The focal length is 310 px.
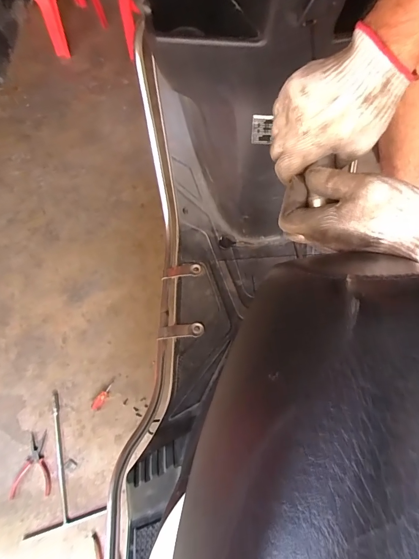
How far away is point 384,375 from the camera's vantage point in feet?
0.526

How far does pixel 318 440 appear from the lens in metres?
0.169

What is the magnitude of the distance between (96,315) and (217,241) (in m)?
0.485

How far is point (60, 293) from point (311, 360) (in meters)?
1.012

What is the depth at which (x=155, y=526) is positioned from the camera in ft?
1.488

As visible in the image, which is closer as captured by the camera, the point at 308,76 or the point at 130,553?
the point at 308,76

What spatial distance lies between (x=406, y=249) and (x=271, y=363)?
144 mm

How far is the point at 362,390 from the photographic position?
0.165m

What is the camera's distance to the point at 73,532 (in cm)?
79.8

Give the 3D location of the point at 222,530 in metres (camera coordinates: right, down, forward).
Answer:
(0.008, 0.149, 0.192)

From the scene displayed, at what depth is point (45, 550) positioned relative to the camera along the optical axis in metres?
0.785

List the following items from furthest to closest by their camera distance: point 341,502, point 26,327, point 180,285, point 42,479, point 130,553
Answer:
point 26,327
point 42,479
point 180,285
point 130,553
point 341,502

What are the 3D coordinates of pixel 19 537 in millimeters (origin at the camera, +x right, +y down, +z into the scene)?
(-460, 625, 808)

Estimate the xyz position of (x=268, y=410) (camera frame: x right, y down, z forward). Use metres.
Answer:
(0.038, 0.082, 0.198)

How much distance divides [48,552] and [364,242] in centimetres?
99.2

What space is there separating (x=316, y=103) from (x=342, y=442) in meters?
0.264

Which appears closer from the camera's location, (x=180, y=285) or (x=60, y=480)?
(x=180, y=285)

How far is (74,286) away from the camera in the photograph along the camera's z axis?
1052 mm

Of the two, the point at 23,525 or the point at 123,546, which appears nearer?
the point at 123,546

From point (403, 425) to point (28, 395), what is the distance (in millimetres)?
1006

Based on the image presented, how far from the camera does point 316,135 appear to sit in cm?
27.3

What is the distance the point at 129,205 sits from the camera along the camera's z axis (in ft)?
3.762

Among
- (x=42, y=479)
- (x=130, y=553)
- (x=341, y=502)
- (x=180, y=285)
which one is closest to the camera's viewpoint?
(x=341, y=502)
